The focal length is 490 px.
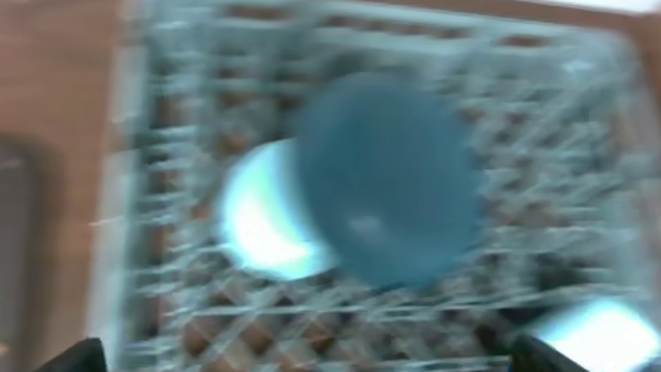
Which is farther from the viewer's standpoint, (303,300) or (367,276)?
(303,300)

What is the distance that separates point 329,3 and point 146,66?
0.177 meters

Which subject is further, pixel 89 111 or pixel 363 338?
pixel 89 111

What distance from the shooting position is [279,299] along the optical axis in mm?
429

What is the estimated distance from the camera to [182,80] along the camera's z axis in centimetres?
48.3

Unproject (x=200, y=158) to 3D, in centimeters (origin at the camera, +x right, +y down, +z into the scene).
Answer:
(-12.4, -2.6, 45.9)

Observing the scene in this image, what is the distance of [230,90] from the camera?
496 mm

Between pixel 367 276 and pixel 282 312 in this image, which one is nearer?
pixel 367 276

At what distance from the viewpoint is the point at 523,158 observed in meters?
0.542

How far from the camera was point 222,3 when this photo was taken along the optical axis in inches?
17.48

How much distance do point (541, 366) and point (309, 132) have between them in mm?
313

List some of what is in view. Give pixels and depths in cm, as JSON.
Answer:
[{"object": "white bowl", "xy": [264, 210], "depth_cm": 37.0}, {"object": "dishwasher rack", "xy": [331, 368], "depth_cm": 41.6}, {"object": "light cup", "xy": [601, 338], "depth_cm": 39.2}, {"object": "dark-blue plate", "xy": [384, 179], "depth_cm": 37.8}]

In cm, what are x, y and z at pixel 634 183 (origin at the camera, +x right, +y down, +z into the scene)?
(30.2, -0.2, 49.2)

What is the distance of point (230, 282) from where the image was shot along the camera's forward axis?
425 mm

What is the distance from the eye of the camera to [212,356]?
0.404 meters

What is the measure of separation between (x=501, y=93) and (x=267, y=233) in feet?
1.092

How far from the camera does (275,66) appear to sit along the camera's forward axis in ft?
1.652

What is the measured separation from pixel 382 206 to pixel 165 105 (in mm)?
249
